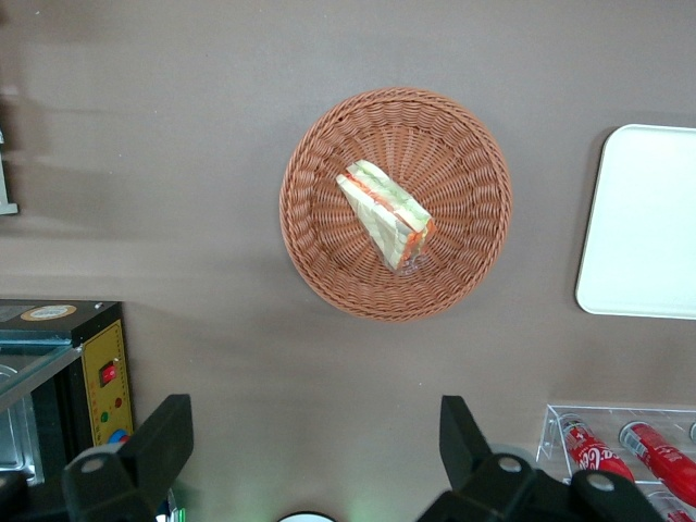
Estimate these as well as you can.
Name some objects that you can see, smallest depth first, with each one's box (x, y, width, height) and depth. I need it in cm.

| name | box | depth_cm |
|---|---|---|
| wrapped sandwich | [337, 160, 98, 113] | 46.2 |
| brown wicker basket | [279, 88, 232, 234] | 55.6 |
| red soda bottle | [620, 422, 76, 84] | 56.8 |
| red soda bottle | [559, 413, 75, 69] | 57.6 |
| white tray | [576, 125, 120, 194] | 60.1 |
| clear plastic bin | [536, 405, 160, 91] | 66.0 |

